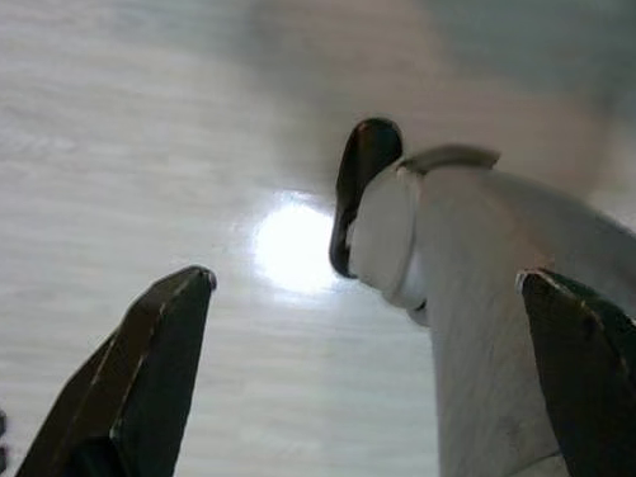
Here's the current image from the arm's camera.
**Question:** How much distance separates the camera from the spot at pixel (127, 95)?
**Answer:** 0.577 meters

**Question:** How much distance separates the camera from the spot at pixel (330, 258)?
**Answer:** 0.611 meters

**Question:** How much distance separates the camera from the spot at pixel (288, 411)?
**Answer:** 0.666 meters

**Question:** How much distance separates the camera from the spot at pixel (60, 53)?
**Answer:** 0.567 meters

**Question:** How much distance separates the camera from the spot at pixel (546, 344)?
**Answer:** 0.100 meters

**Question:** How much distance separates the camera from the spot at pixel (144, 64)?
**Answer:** 0.569 meters

